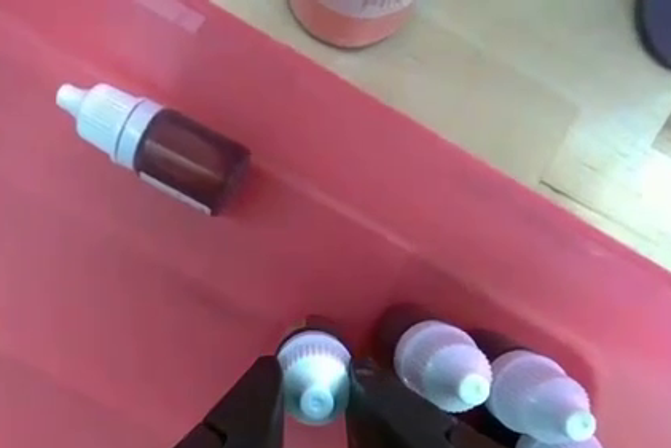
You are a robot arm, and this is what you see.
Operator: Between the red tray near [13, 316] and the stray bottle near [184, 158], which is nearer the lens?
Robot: the stray bottle
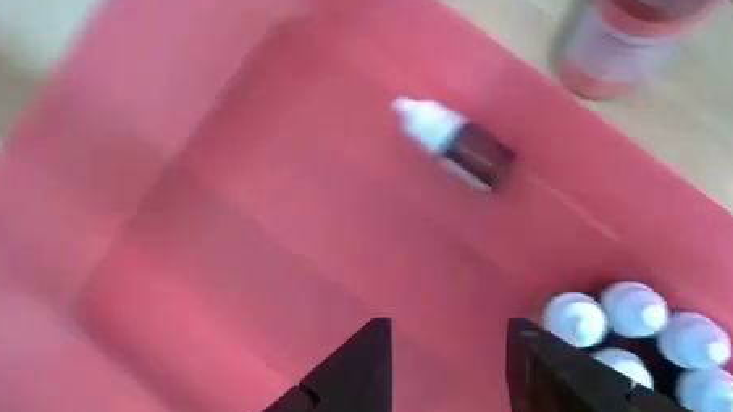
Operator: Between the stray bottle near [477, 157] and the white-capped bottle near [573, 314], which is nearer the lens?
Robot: the white-capped bottle
